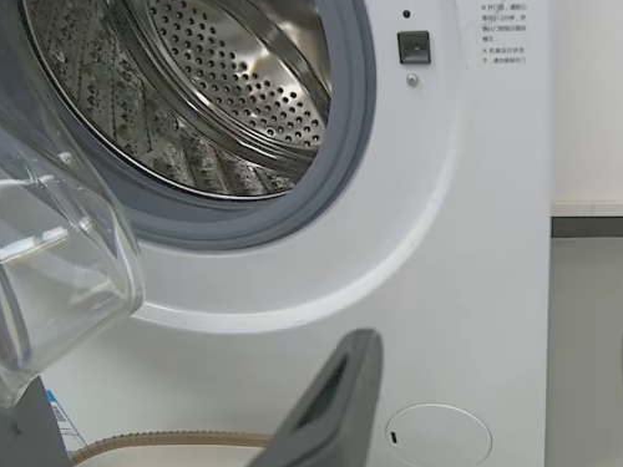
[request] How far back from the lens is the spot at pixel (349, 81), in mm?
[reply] The camera is 479 millimeters from the spot at pixel (349, 81).
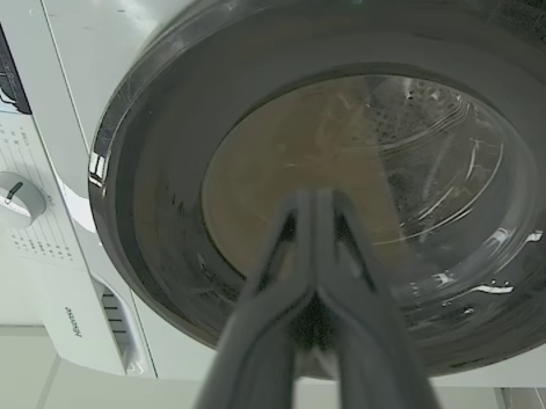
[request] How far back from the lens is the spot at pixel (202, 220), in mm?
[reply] The camera is 531 millimeters from the spot at pixel (202, 220).
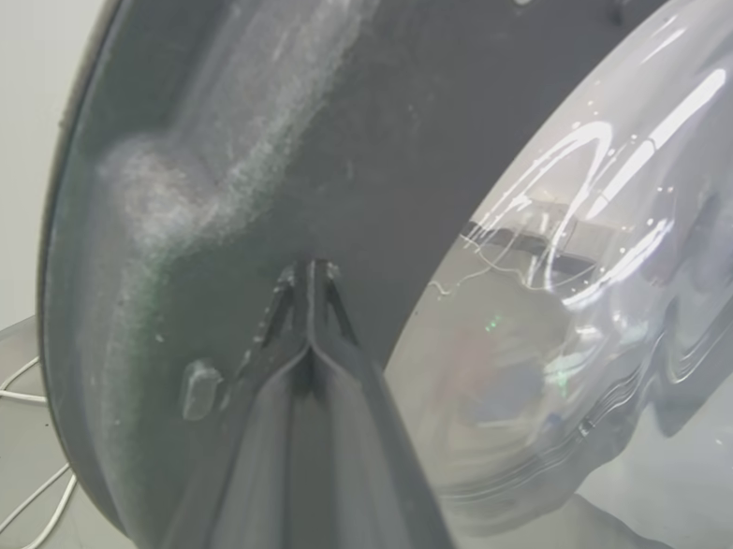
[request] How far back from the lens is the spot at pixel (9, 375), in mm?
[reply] The camera is 718 millimeters from the spot at pixel (9, 375).
